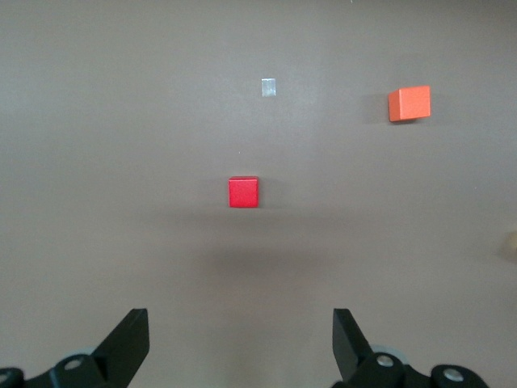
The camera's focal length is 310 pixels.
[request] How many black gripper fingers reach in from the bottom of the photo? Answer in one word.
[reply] Two
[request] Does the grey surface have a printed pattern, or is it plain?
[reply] It looks plain, with some soft shadows and reflections.
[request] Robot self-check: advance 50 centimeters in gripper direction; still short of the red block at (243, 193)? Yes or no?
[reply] No.
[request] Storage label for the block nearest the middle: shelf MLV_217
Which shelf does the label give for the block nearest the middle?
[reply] Shelf MLV_217
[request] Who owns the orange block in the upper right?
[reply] I can't tell who owns it from the photo.
